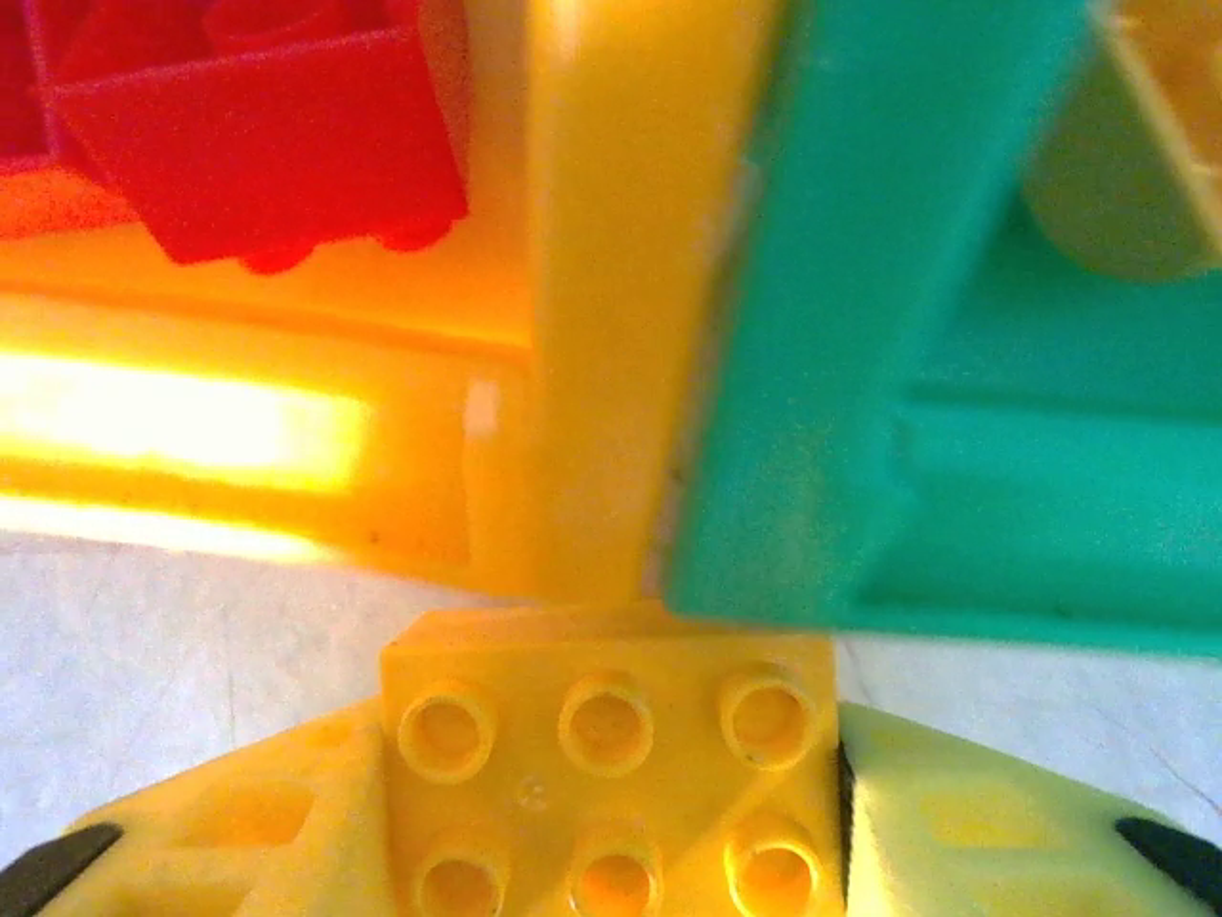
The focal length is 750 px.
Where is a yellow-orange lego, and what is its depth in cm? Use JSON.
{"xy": [617, 763], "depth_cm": 7.3}
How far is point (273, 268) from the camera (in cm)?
8.7
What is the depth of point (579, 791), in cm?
7.5
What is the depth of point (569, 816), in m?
0.075
